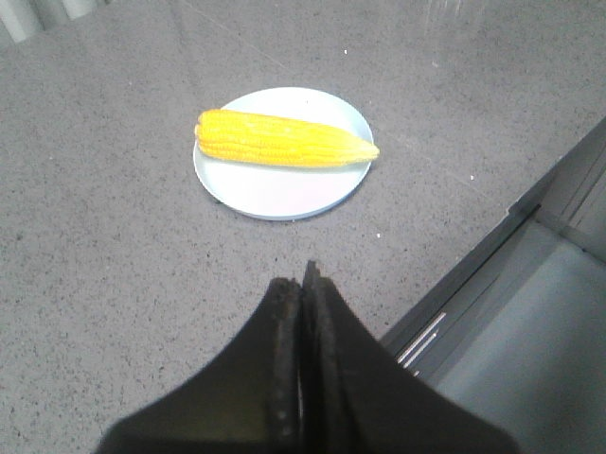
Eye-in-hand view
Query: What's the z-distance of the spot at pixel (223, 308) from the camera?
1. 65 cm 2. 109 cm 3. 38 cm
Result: 3
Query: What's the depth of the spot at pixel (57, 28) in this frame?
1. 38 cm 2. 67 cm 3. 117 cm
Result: 2
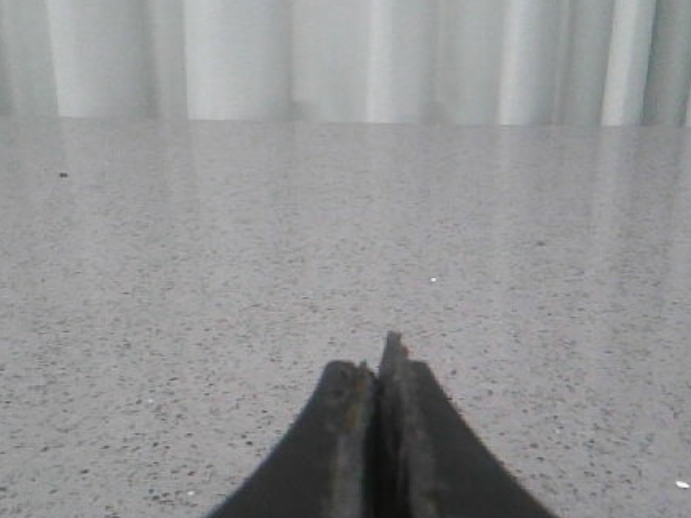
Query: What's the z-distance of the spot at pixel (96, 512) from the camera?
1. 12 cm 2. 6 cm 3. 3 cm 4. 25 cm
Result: 4
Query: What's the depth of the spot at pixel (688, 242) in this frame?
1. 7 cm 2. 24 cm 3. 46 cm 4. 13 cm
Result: 3
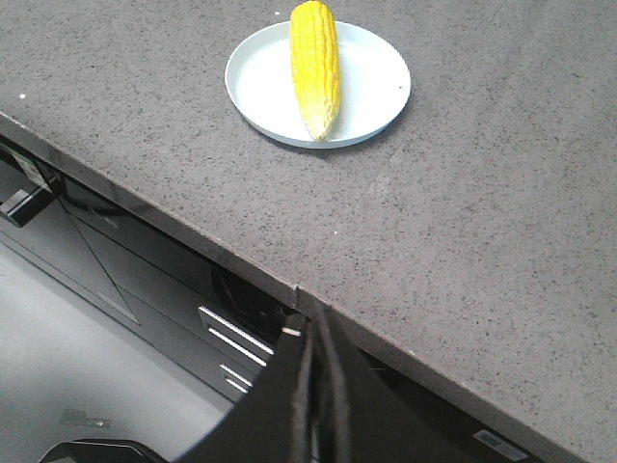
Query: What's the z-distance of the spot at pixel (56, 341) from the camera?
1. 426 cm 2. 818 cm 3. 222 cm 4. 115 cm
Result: 4
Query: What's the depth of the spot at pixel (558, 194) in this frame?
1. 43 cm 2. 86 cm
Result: 1
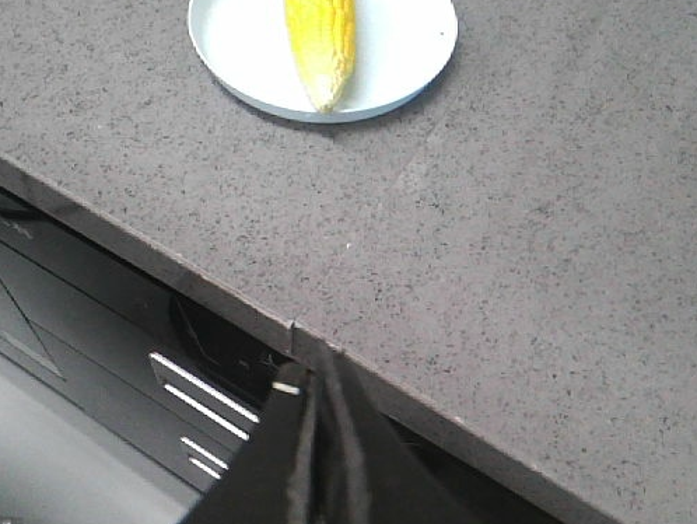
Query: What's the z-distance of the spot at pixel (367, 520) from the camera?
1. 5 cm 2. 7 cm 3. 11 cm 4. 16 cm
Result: 2
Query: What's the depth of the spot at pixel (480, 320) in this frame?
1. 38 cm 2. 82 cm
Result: 1
